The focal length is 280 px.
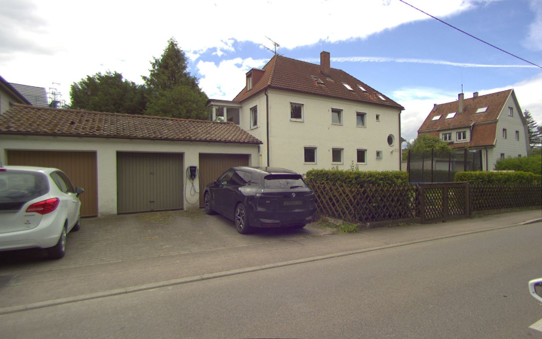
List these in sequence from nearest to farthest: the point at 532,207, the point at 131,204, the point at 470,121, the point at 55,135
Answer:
1. the point at 55,135
2. the point at 131,204
3. the point at 532,207
4. the point at 470,121

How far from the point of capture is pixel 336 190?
27.6ft

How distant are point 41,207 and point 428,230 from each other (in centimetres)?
871

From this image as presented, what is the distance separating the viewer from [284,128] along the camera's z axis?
18540mm

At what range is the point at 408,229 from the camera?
25.9ft

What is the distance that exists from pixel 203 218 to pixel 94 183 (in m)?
4.01

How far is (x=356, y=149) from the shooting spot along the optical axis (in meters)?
24.4

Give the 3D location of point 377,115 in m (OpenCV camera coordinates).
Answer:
(8.69, -4.46, 23.22)

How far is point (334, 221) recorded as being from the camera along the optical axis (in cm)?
816

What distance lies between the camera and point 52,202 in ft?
15.6

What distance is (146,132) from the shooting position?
10020 mm

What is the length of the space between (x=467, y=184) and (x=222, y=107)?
1614 centimetres

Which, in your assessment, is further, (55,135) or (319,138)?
(319,138)

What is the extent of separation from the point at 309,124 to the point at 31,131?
1513 cm

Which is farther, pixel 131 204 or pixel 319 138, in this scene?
pixel 319 138

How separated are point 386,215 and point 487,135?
33.5 m

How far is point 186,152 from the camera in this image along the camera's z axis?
10588 mm

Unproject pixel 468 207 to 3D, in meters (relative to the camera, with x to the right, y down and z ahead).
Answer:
(7.73, 1.37, 10.99)

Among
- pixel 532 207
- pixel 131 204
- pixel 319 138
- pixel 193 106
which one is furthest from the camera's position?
pixel 319 138

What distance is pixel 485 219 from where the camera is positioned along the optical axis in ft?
31.9

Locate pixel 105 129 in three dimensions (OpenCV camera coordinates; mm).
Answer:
(-5653, -1369, 9372)

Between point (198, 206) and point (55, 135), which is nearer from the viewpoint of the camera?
point (55, 135)

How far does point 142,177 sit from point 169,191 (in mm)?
1052
